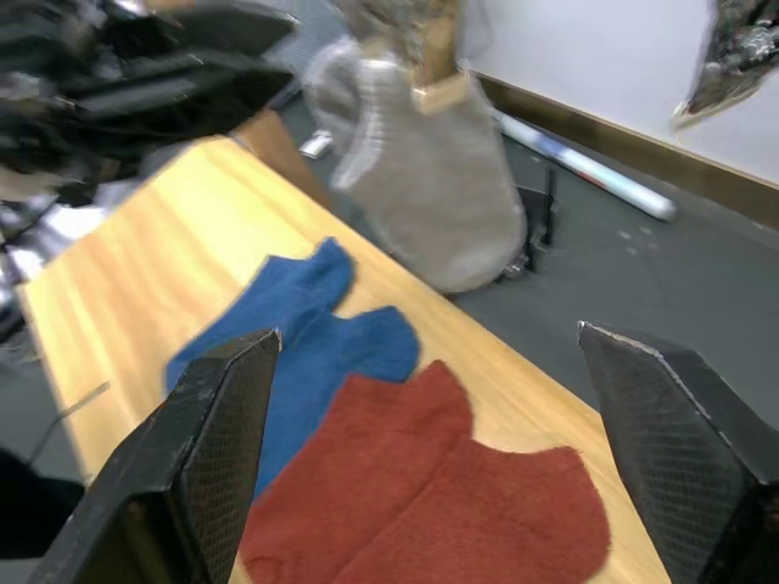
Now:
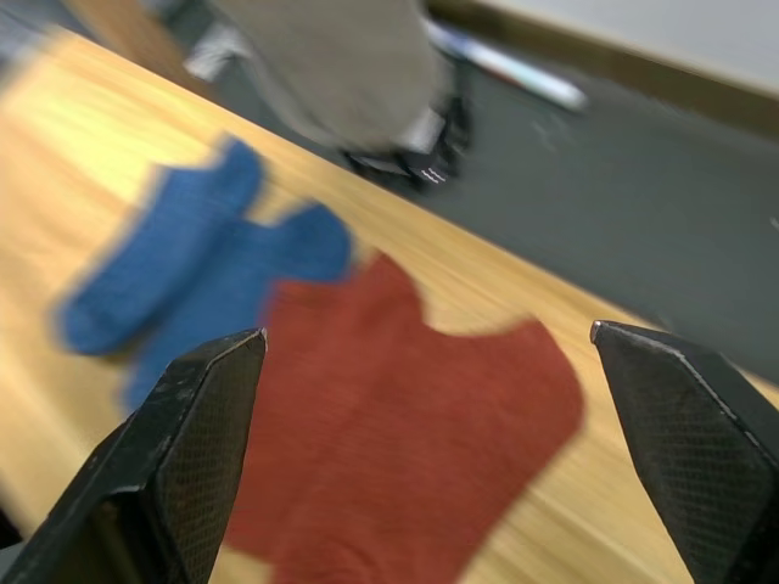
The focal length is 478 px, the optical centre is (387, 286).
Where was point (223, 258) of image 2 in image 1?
[306, 344]
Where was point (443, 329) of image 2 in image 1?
[486, 441]
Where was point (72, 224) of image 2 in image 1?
[191, 292]
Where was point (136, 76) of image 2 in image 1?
[262, 174]
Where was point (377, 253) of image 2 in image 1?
[436, 361]
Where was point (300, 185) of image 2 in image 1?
[380, 289]
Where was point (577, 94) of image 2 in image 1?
[666, 204]
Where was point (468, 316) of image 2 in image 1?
[509, 434]
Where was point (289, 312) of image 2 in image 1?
[354, 402]
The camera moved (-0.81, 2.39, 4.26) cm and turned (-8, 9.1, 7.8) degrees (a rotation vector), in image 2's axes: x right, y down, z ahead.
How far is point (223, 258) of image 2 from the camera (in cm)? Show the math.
Match in image 1: (306, 344)
Lens distortion: small
Without the rotation = (306, 344) rotated by (8, -9.1, -7.8) degrees = (231, 294)
Parallax in y = 294 - 258 = 36 px
Pixels from centre = 294 - 286 = 8 px
Depth = (focal length * move down - pixels from centre * move ahead) / parallax = (478 * 2.39 - 8 * 4.26) / 36 = (1142.42 - 34.08) / 36 = 1108.34 / 36 = 30.8 cm
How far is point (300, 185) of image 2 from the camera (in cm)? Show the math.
Match in image 1: (380, 289)
Lens distortion: small
Without the rotation = (380, 289) rotated by (8, -9.1, -7.8) degrees = (299, 228)
Parallax in y = 228 - 185 = 43 px
Pixels from centre = 228 - 286 = -58 px
Depth = (focal length * move down - pixels from centre * move ahead) / parallax = (478 * 2.39 - (-58) * 4.26) / 43 = (1142.42 - (-247.08)) / 43 = 1389.5 / 43 = 32.3 cm
